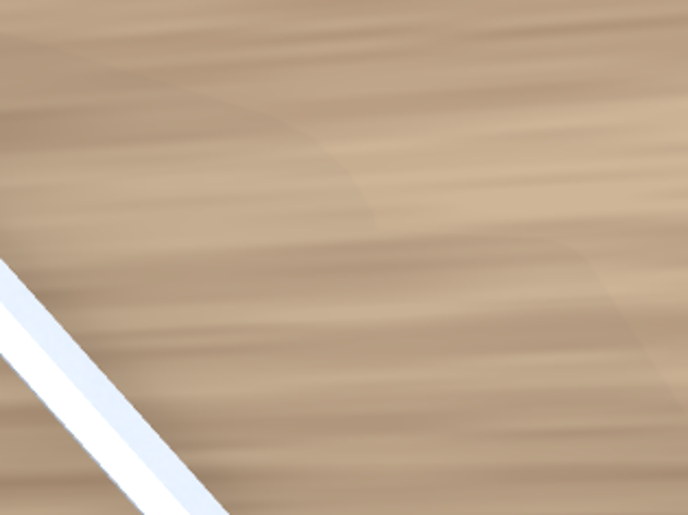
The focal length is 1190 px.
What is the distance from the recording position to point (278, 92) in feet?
0.389

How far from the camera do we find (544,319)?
4.73 inches

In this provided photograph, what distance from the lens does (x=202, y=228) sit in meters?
0.122

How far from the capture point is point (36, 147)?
12.2 centimetres

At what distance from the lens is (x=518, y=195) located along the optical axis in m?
0.118
